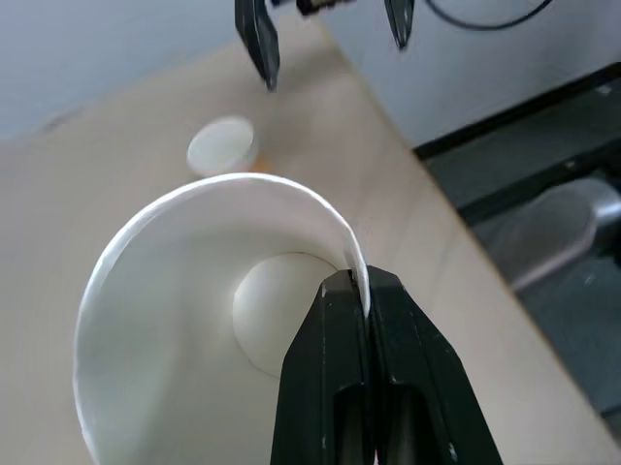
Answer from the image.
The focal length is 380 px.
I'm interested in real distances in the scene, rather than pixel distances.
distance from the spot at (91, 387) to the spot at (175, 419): 2 centimetres
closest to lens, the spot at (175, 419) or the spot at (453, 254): The spot at (175, 419)
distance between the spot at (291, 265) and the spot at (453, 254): 22 centimetres
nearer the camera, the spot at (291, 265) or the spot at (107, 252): The spot at (107, 252)
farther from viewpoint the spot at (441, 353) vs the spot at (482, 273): The spot at (482, 273)
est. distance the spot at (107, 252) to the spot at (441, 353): 7 centimetres
